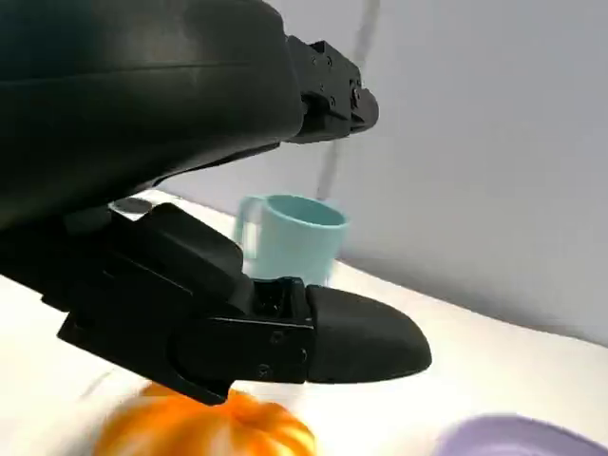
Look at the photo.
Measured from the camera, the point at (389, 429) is 9.4 inches away.
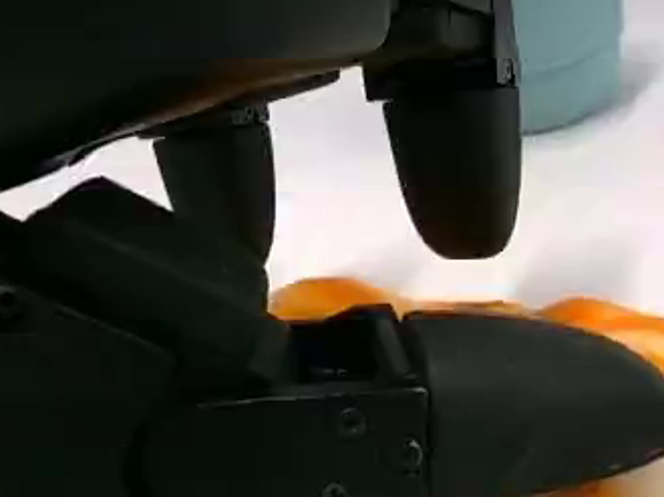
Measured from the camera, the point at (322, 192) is 11.7 inches away.
